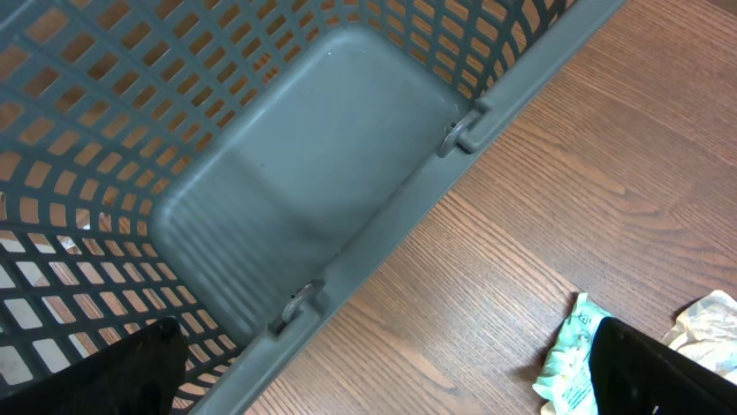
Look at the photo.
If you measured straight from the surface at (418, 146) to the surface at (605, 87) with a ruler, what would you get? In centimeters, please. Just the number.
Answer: 23
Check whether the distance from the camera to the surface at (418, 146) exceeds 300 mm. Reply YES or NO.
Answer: YES
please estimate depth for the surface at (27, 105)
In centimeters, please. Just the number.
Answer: 27
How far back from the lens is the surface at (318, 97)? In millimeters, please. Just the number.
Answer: 451
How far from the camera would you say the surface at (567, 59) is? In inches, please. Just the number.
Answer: 6
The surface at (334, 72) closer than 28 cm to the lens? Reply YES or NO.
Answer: NO
